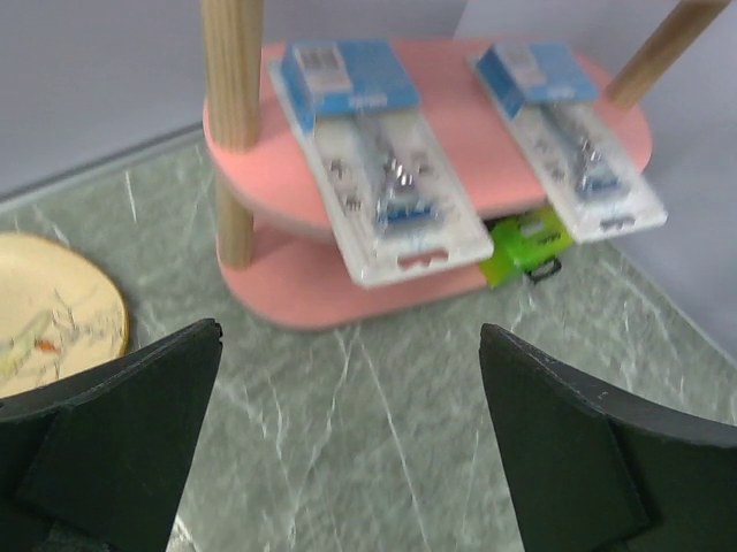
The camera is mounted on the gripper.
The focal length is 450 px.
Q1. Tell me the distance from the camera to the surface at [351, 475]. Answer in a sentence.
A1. Relative to the camera, the surface at [351, 475] sits at a depth of 15.7 in.

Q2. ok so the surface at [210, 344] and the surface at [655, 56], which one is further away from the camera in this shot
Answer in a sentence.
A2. Ranking the surface at [210, 344] and the surface at [655, 56] by depth, the farther comes out as the surface at [655, 56].

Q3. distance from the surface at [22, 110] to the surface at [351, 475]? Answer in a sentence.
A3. The distance separating the surface at [22, 110] and the surface at [351, 475] is roughly 17.1 in.

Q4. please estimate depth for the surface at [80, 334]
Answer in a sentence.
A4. The surface at [80, 334] sits 15.2 in from the camera.

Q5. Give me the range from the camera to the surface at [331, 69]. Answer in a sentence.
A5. From where the picture was taken, the surface at [331, 69] is about 12.3 in away.

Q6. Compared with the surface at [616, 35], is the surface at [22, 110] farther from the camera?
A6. no

